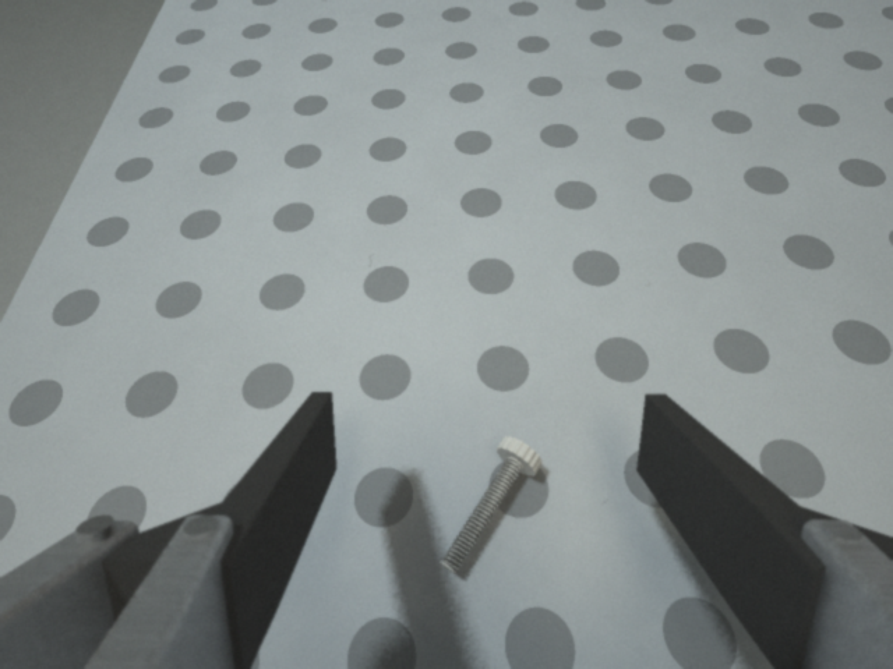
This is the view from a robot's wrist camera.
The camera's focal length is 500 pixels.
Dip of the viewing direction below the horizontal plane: 58°
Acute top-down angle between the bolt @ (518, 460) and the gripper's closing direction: 55°
